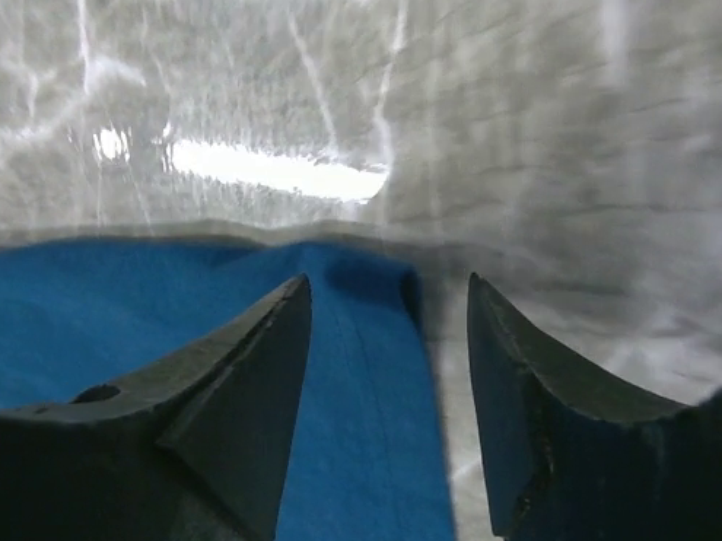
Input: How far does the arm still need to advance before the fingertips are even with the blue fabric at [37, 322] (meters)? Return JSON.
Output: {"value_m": 0.025}
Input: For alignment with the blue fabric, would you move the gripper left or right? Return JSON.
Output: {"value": "left"}
